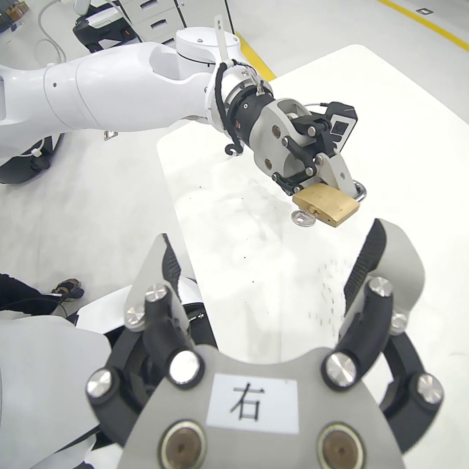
Q1. How long does the brass lock measure from end to end, in millimetres? Tell me briefly.
A1. Estimated 48mm.

Q2. What's the camera depth reading for the brass lock, in millimetres? Tell me briefly.
A2. Estimated at 169mm.

